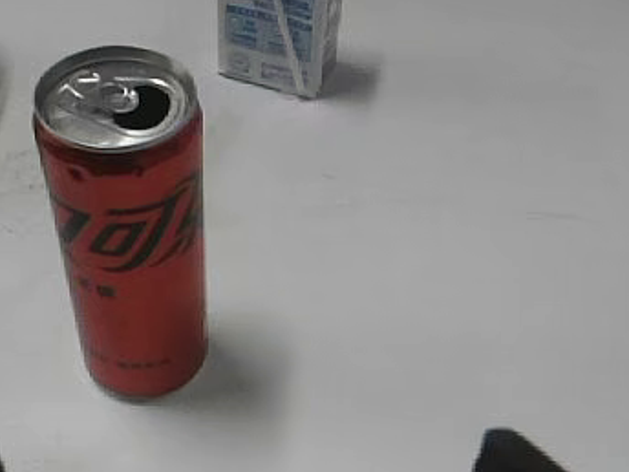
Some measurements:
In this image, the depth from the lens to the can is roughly 0.279 m.
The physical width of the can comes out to 0.049 m.
